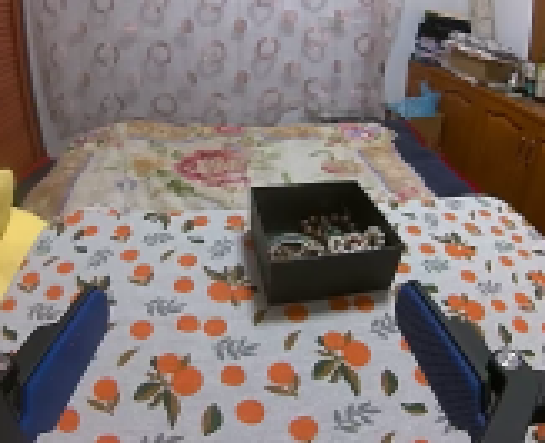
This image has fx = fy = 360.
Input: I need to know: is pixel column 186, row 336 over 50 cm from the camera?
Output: No.
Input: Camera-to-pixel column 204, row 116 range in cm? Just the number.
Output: 213.9
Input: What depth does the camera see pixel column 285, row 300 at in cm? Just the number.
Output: 32.6
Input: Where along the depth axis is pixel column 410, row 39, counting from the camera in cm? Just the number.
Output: 205.8
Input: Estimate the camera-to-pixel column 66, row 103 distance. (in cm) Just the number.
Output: 190.1
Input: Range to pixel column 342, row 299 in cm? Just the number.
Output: 33.9
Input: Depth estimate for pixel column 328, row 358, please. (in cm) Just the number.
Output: 28.2
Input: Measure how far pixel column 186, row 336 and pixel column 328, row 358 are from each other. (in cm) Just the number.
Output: 12.2
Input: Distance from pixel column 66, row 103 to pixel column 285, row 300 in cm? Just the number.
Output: 220.8
